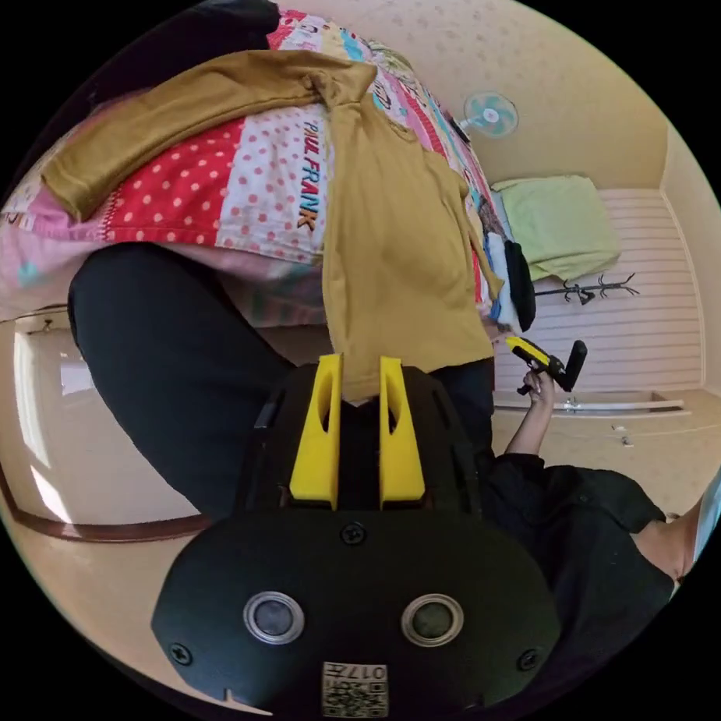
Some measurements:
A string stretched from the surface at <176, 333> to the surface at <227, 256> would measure 10.6 cm.
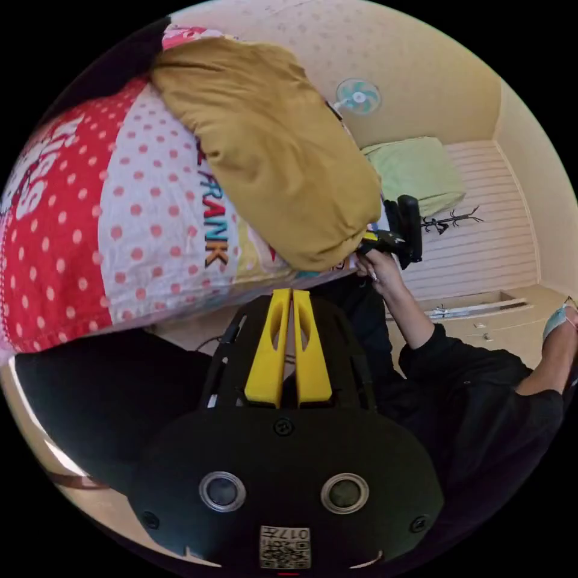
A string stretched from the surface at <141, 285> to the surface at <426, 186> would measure 275.8 cm.
